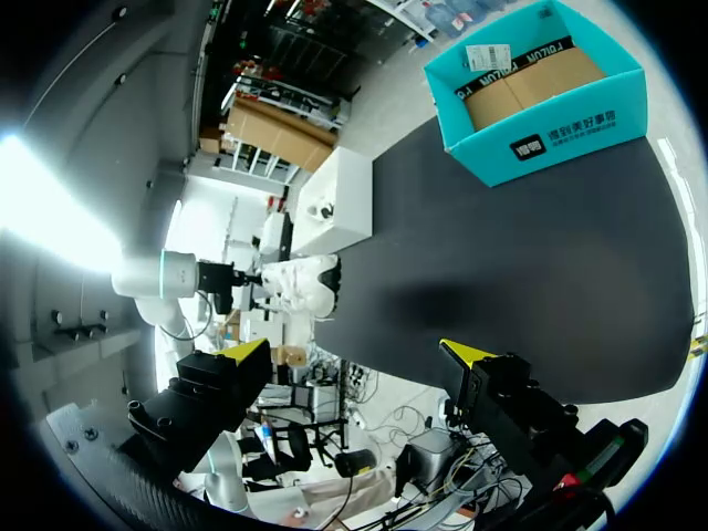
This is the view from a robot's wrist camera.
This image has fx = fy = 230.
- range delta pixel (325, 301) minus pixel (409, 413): -0.98 m
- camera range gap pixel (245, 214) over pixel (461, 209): 4.14 m
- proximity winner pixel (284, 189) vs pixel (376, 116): Pixel (376, 116)
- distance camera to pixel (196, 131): 3.47 m
